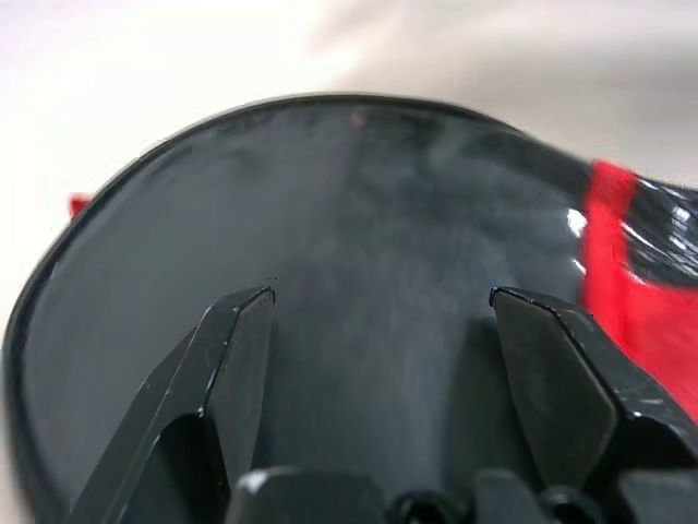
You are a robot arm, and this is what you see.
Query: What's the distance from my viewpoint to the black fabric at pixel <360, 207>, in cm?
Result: 13.4 cm
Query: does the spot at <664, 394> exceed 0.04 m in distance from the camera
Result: yes
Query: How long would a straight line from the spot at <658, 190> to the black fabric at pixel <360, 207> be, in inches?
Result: 3.4 in
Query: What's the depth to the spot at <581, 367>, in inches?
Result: 2.6 in
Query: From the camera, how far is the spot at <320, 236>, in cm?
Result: 13.0 cm
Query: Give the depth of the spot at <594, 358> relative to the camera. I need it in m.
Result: 0.066 m
